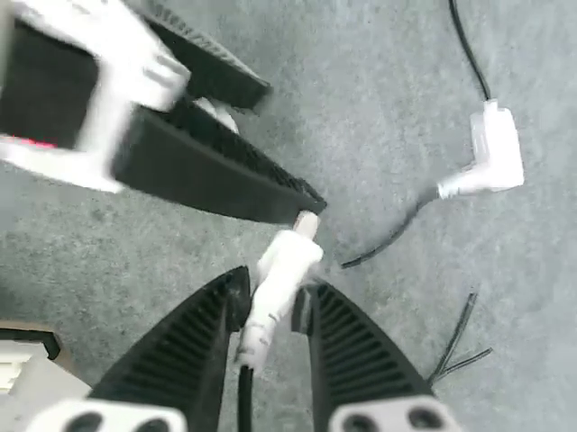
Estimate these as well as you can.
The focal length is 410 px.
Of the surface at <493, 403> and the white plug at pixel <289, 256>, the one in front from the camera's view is the white plug at pixel <289, 256>.
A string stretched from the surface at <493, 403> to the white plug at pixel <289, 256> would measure 357 millimeters.
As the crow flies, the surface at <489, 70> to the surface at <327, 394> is 296 millimeters.
